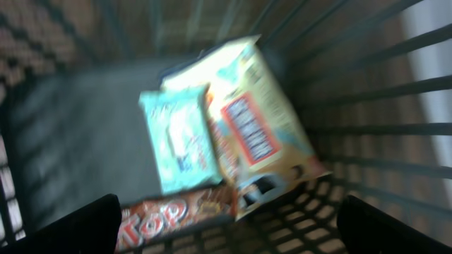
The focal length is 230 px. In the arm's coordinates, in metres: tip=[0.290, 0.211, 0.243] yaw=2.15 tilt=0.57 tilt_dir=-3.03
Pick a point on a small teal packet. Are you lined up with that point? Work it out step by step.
Small teal packet: at (173, 109)
Spot straight below the gripper: (181, 161)
Gap right in the picture ~ -0.011 m
Gap up in the picture ~ 0.065 m
Picture right, in the arm's axes = (cos(yaw), sin(yaw)) = (cos(2.15), sin(2.15)) = (-0.547, 0.837)
Picture up, in the arm's axes = (-sin(yaw), cos(yaw)) = (-0.837, -0.547)
Move = gap right * picture right + gap up * picture up = -0.011 * (-0.547, 0.837) + 0.065 * (-0.837, -0.547) = (-0.048, -0.045) m
Target = tip + move = (0.290, 0.211) + (-0.048, -0.045) = (0.242, 0.166) m
Length of the move = sqrt((-0.048)**2 + (-0.045)**2) = 0.066 m
Lined up (within 0.02 m)? 0.066 >= 0.02, so no
